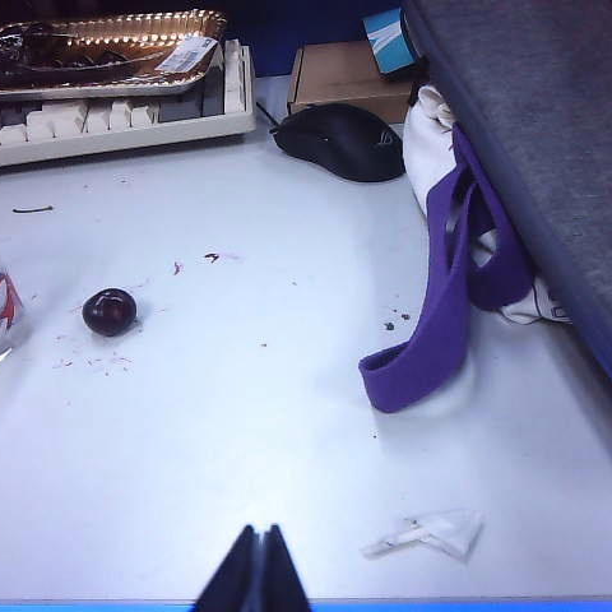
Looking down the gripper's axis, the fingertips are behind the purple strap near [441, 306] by 161 mm.
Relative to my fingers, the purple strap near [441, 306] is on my right.
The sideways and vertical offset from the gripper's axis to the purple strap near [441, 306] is 63 mm to the right and 56 mm down.
